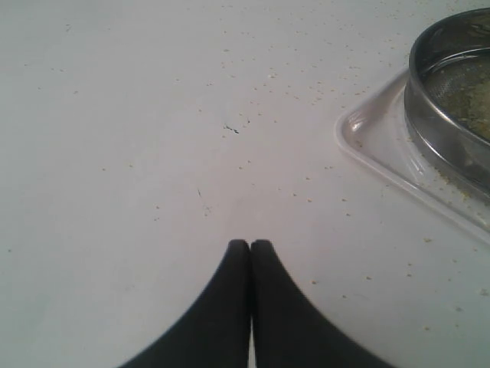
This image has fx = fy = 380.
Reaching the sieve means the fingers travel 6.9 in to the right, 0.9 in up and 9.2 in forward.
